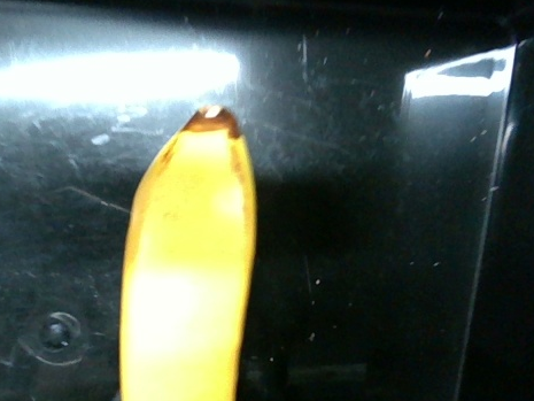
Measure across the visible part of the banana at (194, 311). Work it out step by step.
Physical size ≈ 3.4 cm
Opposite edges: (121, 315), (245, 309)
Size in pixels = √((245 − 121)² + (315 − 309)²) = 124 px
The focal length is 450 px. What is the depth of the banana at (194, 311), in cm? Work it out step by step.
Distance = focal length × physical size ÷ size in pixels = 450 × 3.4 ÷ 124 = 12.3 cm
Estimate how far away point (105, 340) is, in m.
0.155
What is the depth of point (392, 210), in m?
0.153
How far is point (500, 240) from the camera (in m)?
0.157
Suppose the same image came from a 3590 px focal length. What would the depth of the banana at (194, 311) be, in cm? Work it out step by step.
Distance = focal length × physical size ÷ size in pixels = 3590 × 3.4 ÷ 124 = 98.4 cm
